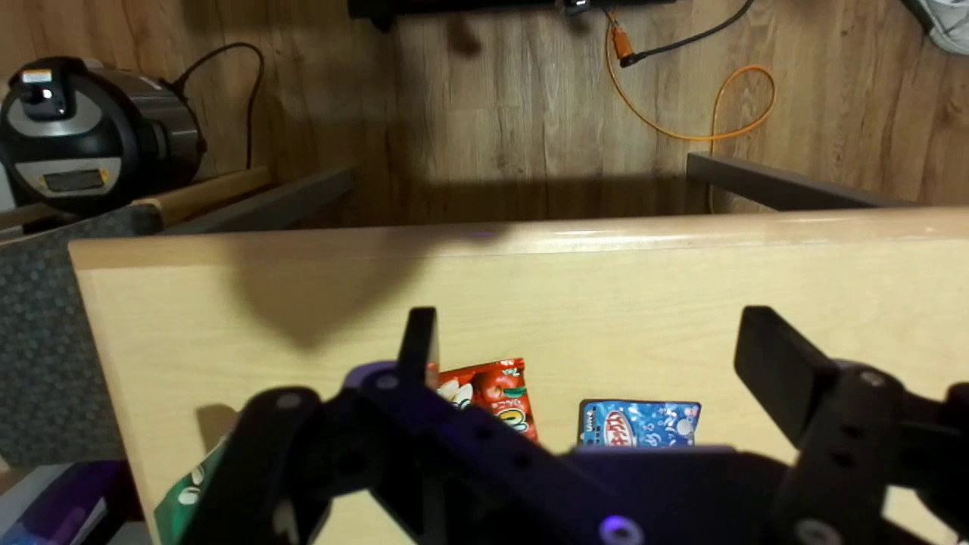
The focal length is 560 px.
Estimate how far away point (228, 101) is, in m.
1.206
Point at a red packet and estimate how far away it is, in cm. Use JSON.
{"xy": [486, 384], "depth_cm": 54.4}
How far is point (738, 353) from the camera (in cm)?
16.3
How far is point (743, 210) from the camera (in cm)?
123.1
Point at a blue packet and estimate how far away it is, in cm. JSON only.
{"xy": [621, 422], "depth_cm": 55.6}
